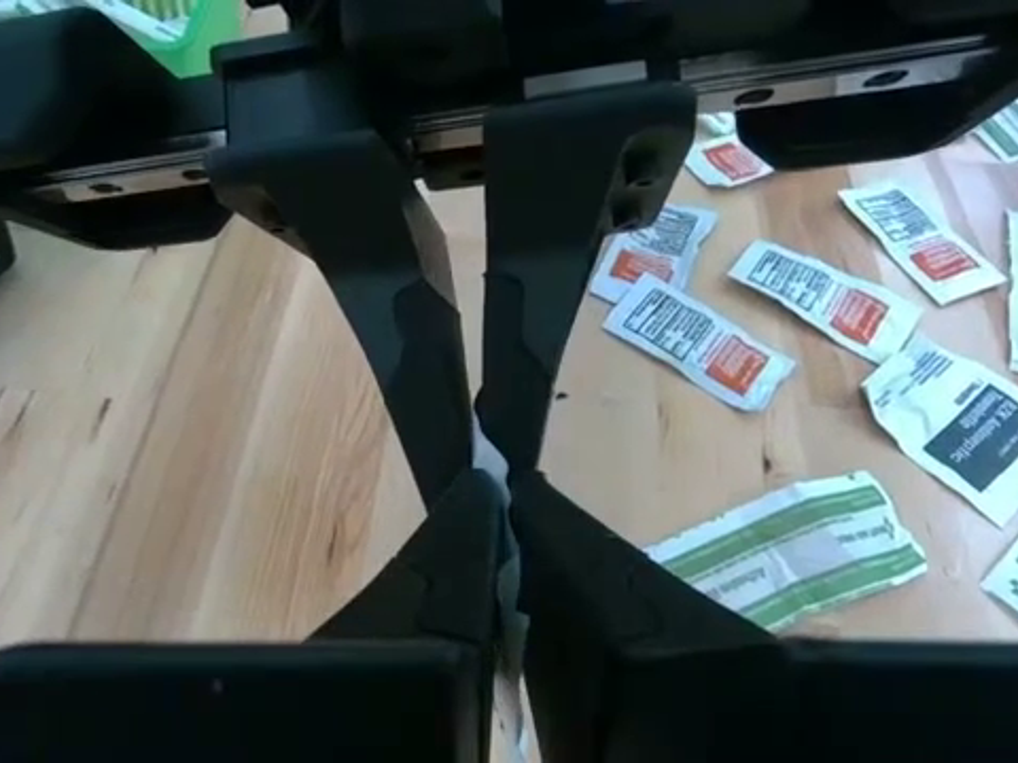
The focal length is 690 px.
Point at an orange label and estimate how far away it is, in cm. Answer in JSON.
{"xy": [739, 361], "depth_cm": 23.9}
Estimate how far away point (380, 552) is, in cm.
20.1
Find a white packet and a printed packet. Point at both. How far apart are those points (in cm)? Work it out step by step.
White packet: at (673, 327), depth ≈ 24.6 cm
Printed packet: at (946, 265), depth ≈ 26.5 cm
Gap across the image ≈ 11.7 cm
Depth gap = 26.5 − 24.6 = 1.9 cm
Distance = √(gap across the image² + depth gap²) = √(11.7² + 1.9²) = 11.9 cm
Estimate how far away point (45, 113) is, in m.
0.100
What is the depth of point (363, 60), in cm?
9.9
